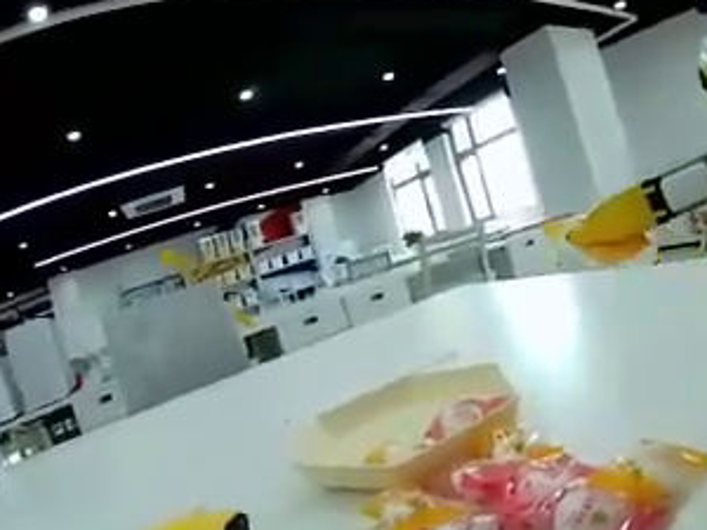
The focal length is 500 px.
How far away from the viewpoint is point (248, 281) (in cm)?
623.6

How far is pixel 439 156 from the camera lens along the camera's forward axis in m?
5.471

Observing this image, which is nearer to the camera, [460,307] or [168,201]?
[460,307]

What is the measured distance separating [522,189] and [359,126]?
6.636 feet

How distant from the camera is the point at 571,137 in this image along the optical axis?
388.5cm

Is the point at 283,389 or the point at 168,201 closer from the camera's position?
the point at 283,389

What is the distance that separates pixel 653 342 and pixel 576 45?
4.430m

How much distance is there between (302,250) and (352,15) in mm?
3084

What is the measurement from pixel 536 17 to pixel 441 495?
483.5 cm

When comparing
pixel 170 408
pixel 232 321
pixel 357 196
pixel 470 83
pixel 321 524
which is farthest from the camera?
pixel 357 196

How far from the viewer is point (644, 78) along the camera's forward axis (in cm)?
426.6

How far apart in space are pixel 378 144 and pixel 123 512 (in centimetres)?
559.4

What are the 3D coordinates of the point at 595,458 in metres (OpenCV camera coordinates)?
(0.154, 0.132, 0.287)

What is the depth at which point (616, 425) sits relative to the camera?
31.7cm

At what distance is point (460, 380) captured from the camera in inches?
19.33

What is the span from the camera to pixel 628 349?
1.495 ft

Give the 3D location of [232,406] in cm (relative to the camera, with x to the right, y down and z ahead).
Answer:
(-22.8, 24.1, 85.2)

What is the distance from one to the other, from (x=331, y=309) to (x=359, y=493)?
229.6 centimetres

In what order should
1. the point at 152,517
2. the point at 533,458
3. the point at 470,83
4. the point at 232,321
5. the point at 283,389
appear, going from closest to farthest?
the point at 533,458
the point at 152,517
the point at 283,389
the point at 232,321
the point at 470,83

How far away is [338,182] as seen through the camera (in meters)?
6.043

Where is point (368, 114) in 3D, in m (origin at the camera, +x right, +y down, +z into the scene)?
(0.113, -1.745, 5.695)

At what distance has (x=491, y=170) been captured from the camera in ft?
17.263

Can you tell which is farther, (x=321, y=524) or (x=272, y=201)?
(x=272, y=201)
